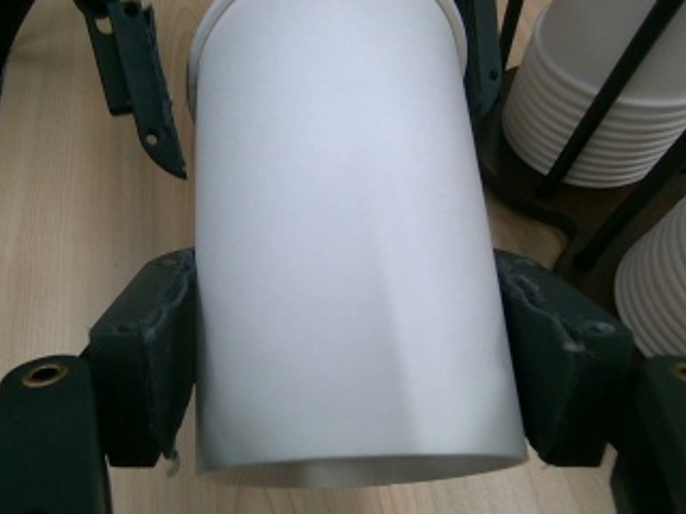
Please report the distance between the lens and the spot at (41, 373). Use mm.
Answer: 59 mm
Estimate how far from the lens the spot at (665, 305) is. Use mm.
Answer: 170 mm
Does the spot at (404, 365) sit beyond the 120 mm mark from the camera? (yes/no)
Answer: No
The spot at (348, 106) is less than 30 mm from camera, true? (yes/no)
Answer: No
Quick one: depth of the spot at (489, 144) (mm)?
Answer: 238 mm
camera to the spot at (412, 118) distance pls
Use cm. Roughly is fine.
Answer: 7 cm
